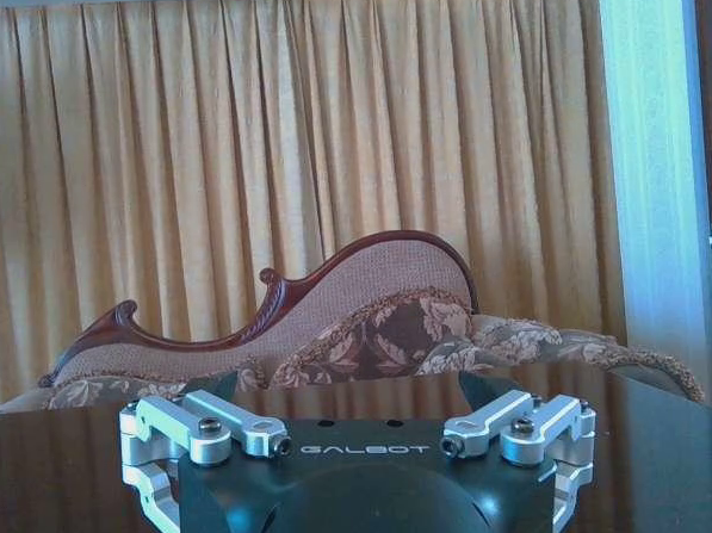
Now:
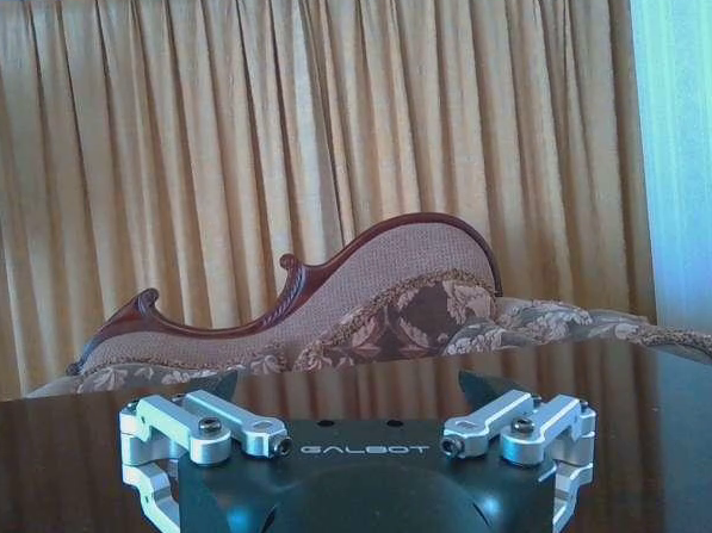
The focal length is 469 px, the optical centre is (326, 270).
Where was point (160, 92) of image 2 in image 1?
[144, 103]
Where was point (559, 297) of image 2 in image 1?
[534, 316]
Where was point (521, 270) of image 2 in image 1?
[498, 287]
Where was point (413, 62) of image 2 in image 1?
[395, 82]
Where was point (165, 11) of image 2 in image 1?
[151, 24]
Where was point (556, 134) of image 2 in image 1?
[533, 155]
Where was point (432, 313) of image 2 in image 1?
[409, 329]
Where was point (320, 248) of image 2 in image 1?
[300, 263]
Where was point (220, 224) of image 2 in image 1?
[201, 236]
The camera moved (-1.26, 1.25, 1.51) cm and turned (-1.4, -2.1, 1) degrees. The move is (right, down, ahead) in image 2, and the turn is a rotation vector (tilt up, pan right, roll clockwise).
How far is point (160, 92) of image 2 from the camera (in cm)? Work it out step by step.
Same point in image 1: (144, 103)
Lens distortion: small
With the camera's turn undone = (144, 103) rotated by (1.4, 2.1, -1) degrees = (159, 95)
Parallax in y = 95 - 92 = 3 px, too small to triangulate
Depth by eye ~ 229.2 cm
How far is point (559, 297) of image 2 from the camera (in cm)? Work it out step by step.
Same point in image 1: (534, 316)
Lens distortion: small
With the camera's turn undone = (534, 316) rotated by (1.4, 2.1, -1) degrees = (555, 301)
Parallax in x = 555 - 559 = -4 px, too small to triangulate
Depth by eye ~ 230.2 cm
